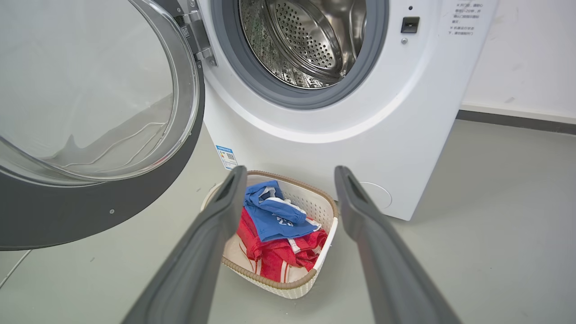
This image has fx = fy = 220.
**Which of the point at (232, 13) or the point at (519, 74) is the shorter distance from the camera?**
the point at (232, 13)

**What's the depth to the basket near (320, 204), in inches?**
about 21.6 inches

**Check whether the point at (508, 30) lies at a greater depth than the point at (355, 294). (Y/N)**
Y

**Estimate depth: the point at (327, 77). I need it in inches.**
about 31.1 inches

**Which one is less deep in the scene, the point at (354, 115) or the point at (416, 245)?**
the point at (354, 115)

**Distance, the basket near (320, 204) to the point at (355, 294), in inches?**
about 8.4 inches

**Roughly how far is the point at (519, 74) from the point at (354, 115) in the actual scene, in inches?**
about 29.2 inches

